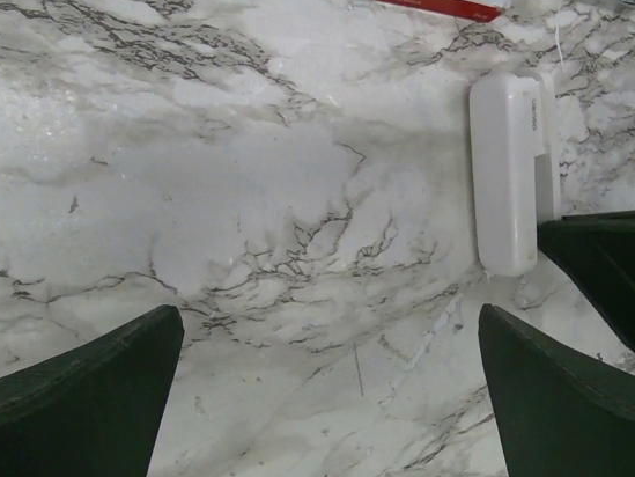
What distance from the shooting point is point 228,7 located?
0.210 m

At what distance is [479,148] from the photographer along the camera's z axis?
0.259 meters

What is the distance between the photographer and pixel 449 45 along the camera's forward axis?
0.827 ft

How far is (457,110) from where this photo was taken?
26.0cm

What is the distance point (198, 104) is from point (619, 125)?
262 mm

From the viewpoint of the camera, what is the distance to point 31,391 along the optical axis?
3.36 inches

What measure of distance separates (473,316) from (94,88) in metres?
0.225

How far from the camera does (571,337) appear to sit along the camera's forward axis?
1.073 feet

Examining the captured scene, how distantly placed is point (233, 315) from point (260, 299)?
15 millimetres

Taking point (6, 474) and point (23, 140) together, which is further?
point (23, 140)

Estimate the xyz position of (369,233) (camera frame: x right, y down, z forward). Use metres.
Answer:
(0.027, -0.003, 0.253)

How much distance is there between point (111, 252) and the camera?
0.686 feet

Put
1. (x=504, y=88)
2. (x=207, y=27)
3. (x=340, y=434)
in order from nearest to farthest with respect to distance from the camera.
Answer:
1. (x=207, y=27)
2. (x=504, y=88)
3. (x=340, y=434)

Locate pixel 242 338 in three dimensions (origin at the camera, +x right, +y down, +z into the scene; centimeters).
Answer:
(-3.5, 4.7, 23.7)

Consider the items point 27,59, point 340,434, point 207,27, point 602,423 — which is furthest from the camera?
point 340,434

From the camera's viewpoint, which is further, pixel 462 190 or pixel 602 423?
pixel 462 190

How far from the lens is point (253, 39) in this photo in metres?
0.216

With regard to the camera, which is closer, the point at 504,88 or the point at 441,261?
the point at 504,88

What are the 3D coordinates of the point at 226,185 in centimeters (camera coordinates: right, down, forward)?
(-3.9, -2.3, 22.2)

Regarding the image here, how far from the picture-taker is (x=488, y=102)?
0.813 feet

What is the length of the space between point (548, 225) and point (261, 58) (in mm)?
168

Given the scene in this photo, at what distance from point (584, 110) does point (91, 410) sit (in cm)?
30.6

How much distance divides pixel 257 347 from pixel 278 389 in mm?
26
